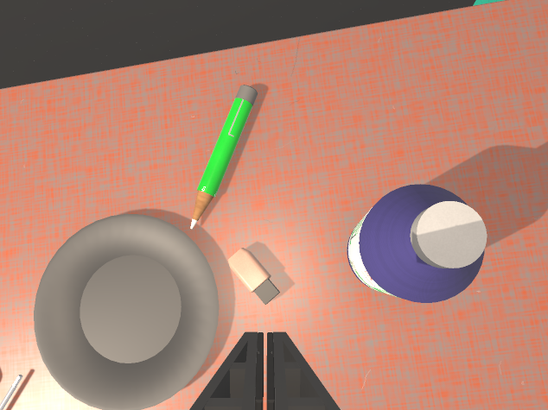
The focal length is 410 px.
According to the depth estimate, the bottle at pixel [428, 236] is 18 cm from the camera.
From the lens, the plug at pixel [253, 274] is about 34 cm away.
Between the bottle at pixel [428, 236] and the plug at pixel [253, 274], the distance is 18 cm.
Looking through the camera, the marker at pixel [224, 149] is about 36 cm away.
